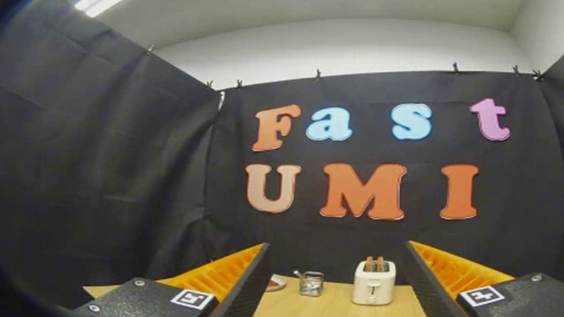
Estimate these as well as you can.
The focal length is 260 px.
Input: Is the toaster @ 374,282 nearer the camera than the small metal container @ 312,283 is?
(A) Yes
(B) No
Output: (A)
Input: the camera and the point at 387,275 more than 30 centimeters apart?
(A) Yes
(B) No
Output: (A)
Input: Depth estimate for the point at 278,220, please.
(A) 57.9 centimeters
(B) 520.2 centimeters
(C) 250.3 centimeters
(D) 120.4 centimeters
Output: (D)
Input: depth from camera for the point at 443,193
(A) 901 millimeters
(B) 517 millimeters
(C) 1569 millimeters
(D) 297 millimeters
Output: (A)
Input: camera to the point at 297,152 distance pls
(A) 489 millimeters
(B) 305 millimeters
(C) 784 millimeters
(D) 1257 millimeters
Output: (D)
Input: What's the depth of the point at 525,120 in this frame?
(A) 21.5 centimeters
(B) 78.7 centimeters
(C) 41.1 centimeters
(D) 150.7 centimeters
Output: (B)
